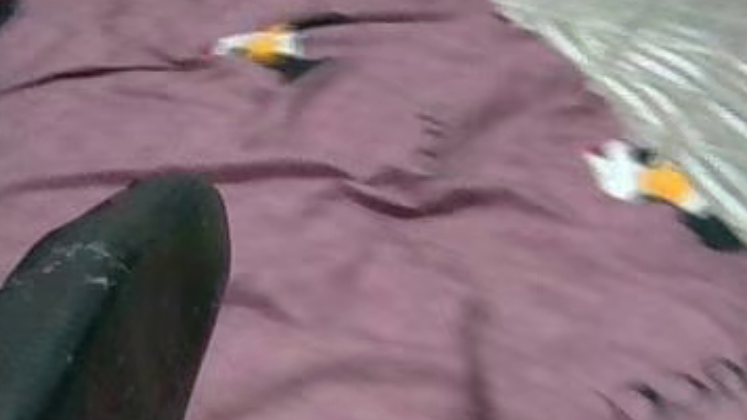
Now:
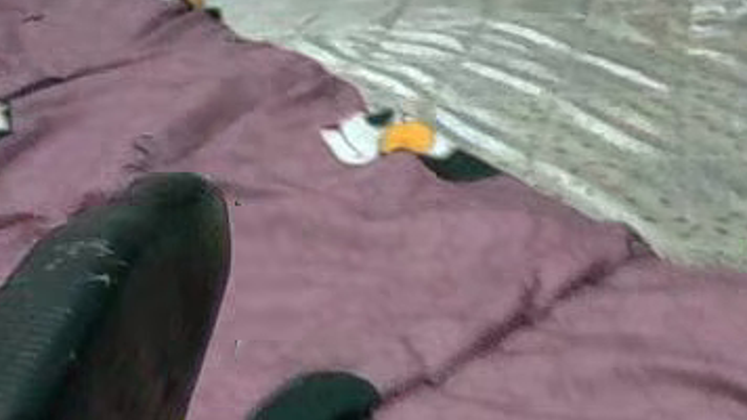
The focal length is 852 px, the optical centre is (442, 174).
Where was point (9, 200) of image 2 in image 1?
[315, 146]
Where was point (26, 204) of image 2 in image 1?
[327, 152]
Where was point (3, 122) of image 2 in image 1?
[299, 52]
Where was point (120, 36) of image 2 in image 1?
out of view
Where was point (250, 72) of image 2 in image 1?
[523, 67]
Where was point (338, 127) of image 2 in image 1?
[600, 151]
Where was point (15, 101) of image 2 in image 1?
[309, 31]
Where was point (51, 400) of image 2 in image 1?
on the gripper
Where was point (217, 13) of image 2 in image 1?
out of view
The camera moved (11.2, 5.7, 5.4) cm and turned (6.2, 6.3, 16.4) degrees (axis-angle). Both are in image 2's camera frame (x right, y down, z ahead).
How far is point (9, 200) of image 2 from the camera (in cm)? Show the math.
Same point in image 1: (315, 146)
Lens distortion: small
Corrected for the turn = (315, 146) rotated by (-6.2, -6.3, -16.4) degrees = (228, 289)
Shift in x = 228 - 9 = 219 px
Pixels from centre = 228 - 442 = -214 px
Depth = (focal length × move right - pixels from centre × move ahead) / shift = (852 × 11.2 - (-214) × 5.4) / 219 = (9542.4 - (-1155.6)) / 219 = 10698 / 219 = 48.8 cm
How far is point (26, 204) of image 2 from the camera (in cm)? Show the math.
Same point in image 1: (327, 152)
Lens distortion: small
Corrected for the turn = (327, 152) rotated by (-6.2, -6.3, -16.4) degrees = (242, 292)
Shift in x = 242 - 26 = 216 px
Pixels from centre = 242 - 442 = -200 px
Depth = (focal length × move right - pixels from centre × move ahead) / shift = (852 × 11.2 - (-200) × 5.4) / 216 = (9542.4 - (-1080)) / 216 = 10622.4 / 216 = 49.2 cm
